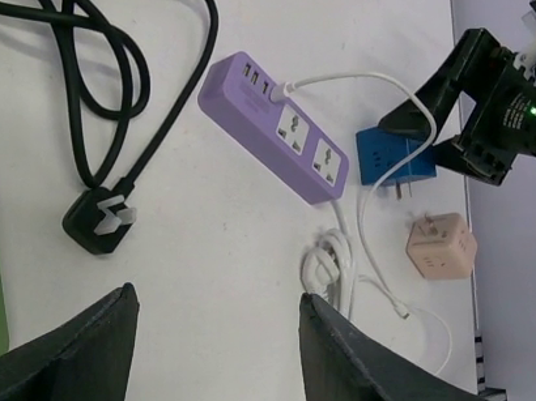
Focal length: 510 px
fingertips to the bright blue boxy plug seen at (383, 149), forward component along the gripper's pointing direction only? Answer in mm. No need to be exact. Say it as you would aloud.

three hundred thirty-three millimetres

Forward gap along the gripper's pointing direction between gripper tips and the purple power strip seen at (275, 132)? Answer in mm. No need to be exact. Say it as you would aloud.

two hundred fifty-three millimetres

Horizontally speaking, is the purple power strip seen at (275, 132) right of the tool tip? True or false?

true

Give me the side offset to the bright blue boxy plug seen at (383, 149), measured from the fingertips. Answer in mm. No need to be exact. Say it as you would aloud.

right: one hundred fifty-four millimetres

